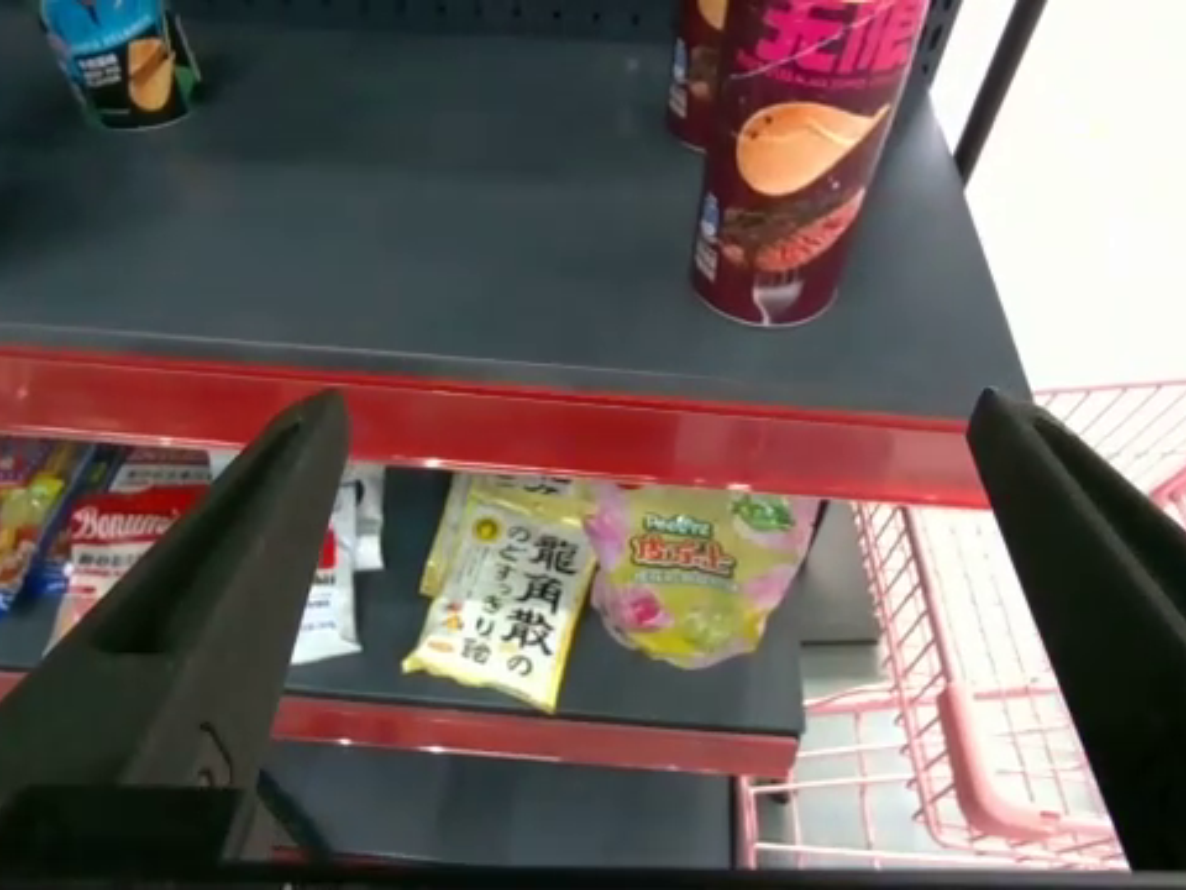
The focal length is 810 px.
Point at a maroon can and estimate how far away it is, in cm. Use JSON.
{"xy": [789, 171], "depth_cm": 28.9}
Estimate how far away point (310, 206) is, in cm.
40.2
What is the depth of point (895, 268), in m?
0.375
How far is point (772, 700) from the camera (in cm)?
67.8
